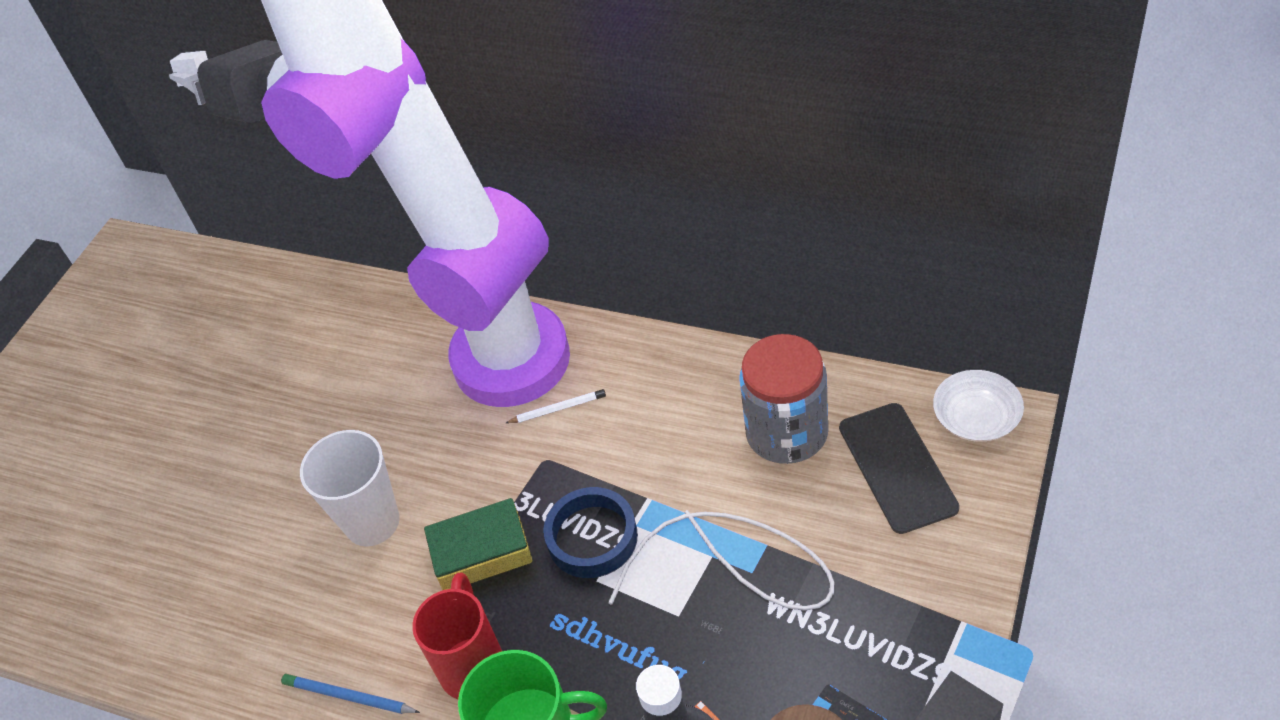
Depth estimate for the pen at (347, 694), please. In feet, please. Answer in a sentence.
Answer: The distance from the camera to the pen at (347, 694) is 4.1 ft.
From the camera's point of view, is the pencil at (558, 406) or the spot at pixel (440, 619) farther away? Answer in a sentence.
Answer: From the camera's viewpoint, the farther of the spot at pixel (440, 619) and the pencil at (558, 406) is the pencil at (558, 406).
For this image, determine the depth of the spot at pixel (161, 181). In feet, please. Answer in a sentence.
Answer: Seen from the camera, the spot at pixel (161, 181) lies at a depth of 10.4 ft.
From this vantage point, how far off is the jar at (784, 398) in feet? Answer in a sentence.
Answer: The jar at (784, 398) has a depth from the camera of 4.2 ft.
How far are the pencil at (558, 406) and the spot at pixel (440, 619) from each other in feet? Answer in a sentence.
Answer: Measured in 3D, the distance from the pencil at (558, 406) to the spot at pixel (440, 619) is 1.0 ft.
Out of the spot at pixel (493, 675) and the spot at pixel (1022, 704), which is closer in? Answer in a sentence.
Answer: In the comparison between the spot at pixel (493, 675) and the spot at pixel (1022, 704), the closer to the camera is the spot at pixel (493, 675).
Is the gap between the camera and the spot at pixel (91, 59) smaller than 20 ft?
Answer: yep
